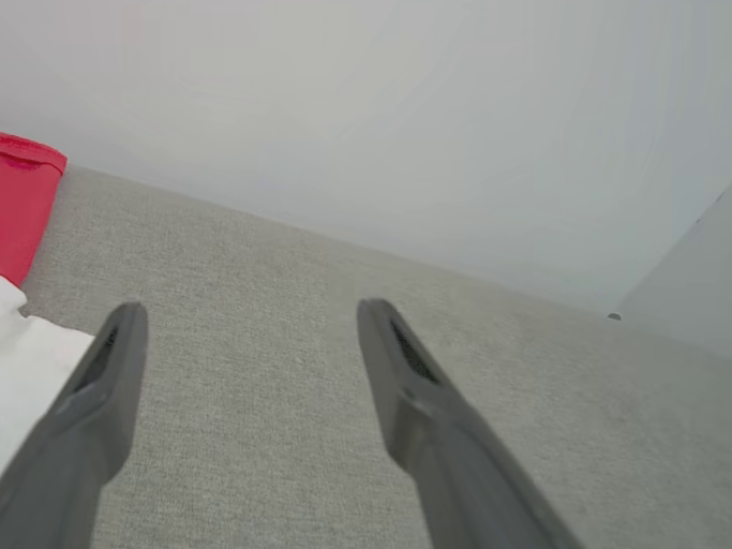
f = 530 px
Operator: What distance is the point at x=12, y=410 from the camera at in cm?
Robot: 20.0 centimeters
Operator: depth check: the point at x=73, y=36 vs the point at x=146, y=449, which is farther
Robot: the point at x=73, y=36
Operator: Looking at this photo, what's the depth of the point at x=170, y=39 in cm?
Robot: 46.9 centimeters
Operator: Depth to the point at x=148, y=141, please. [cm]
Robot: 52.1 centimeters
Operator: I'd like to know the distance between the point at x=712, y=182 and the point at x=445, y=218. [cm]
Robot: 35.1 centimeters
Operator: Say how far the point at x=148, y=141 is from the point at x=73, y=36. [cm]
Robot: 12.3 centimeters
Operator: Estimate the camera's range to the point at x=445, y=218. [cm]
Robot: 68.1 centimeters
Operator: Quick one: depth of the point at x=712, y=182 in cm?
Robot: 75.5 centimeters
